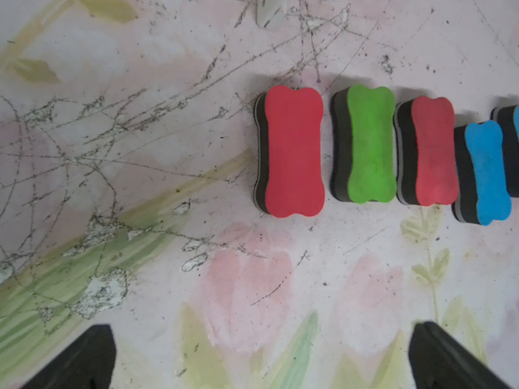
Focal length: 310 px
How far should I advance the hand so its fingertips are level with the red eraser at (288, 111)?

Roughly 11.3 cm.

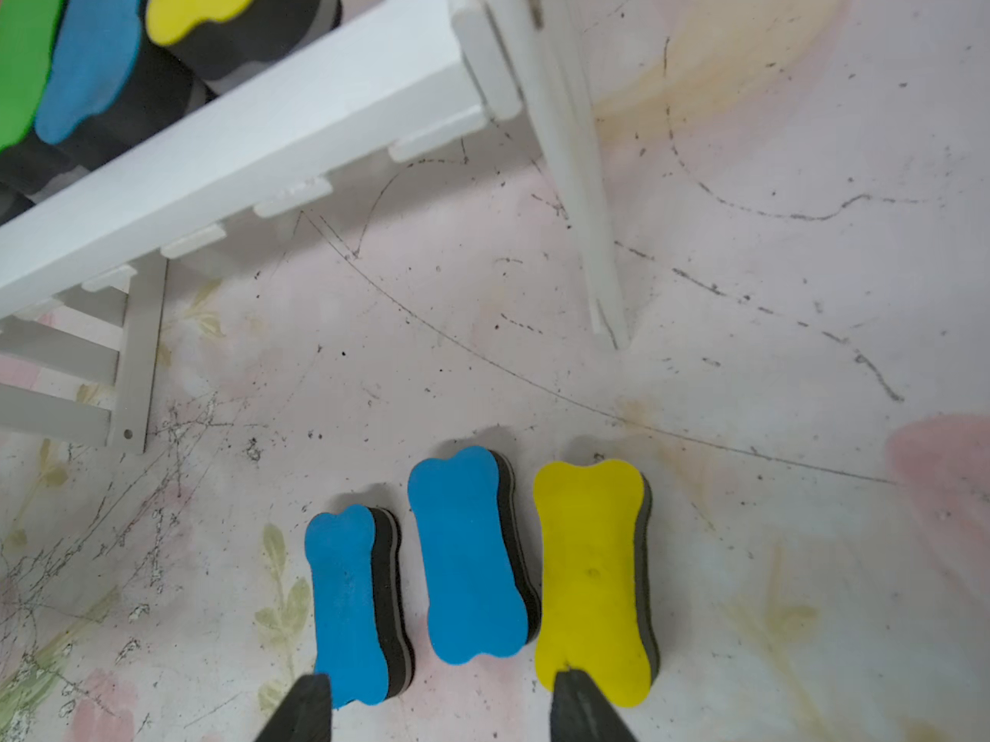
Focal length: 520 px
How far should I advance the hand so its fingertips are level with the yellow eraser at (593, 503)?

Roughly 8.0 cm.

